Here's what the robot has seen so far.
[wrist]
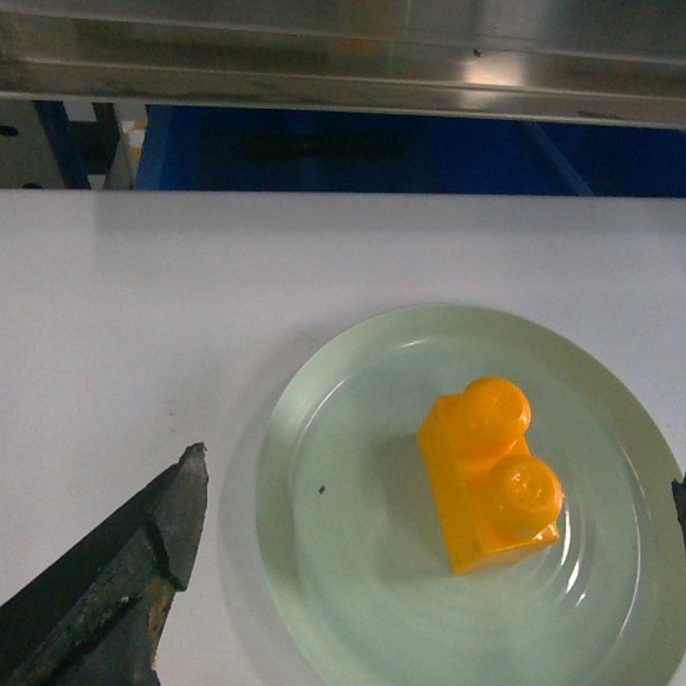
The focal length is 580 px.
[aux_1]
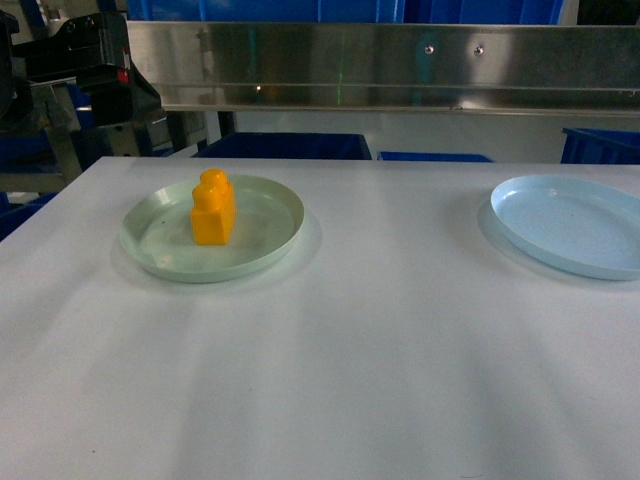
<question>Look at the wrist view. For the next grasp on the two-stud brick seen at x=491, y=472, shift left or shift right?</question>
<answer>right</answer>
